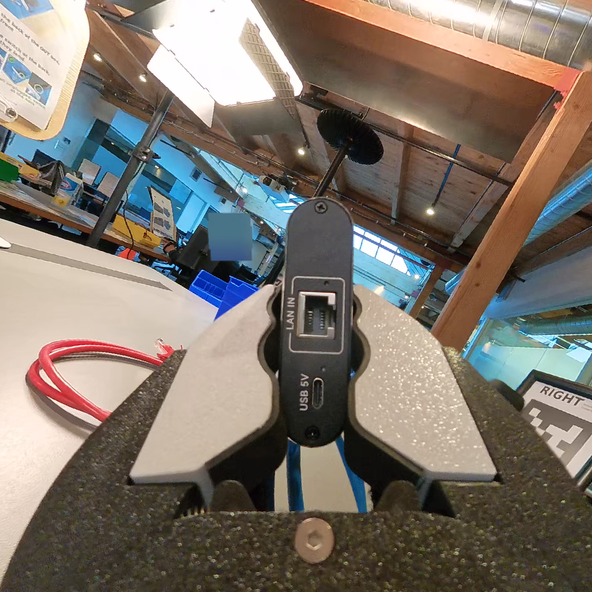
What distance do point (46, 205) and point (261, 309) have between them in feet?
7.67

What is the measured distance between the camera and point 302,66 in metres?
2.71

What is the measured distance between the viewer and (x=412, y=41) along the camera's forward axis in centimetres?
227.3

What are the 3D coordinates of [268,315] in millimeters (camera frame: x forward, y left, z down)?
(107, 8, 7)

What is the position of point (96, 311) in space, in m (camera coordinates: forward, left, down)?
(0.414, 0.238, 0.022)

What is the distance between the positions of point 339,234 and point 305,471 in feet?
0.86

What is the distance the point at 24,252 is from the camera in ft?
1.63

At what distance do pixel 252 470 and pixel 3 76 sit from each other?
660mm

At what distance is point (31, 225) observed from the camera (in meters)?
1.85

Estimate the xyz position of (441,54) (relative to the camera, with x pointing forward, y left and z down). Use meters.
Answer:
(2.217, -0.967, -1.571)

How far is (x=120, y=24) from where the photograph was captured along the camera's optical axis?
5.39 m

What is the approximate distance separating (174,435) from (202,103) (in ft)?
3.15

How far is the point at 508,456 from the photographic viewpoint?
6.1 cm

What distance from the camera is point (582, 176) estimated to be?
7.276ft

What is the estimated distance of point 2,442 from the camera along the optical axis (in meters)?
0.17

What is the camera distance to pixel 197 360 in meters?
0.09
